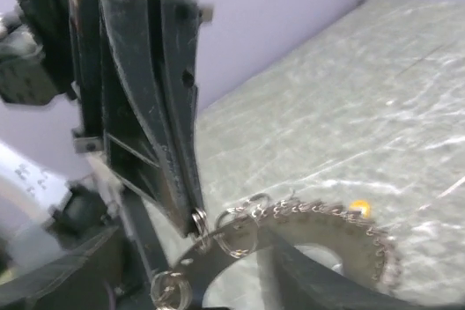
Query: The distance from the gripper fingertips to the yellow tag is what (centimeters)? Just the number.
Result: 36.8
